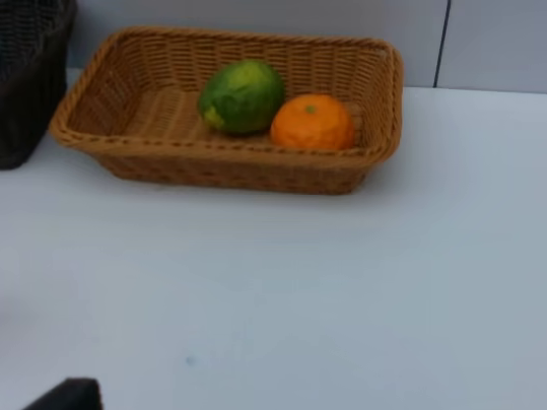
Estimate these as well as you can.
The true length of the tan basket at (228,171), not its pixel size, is 11.8 inches.
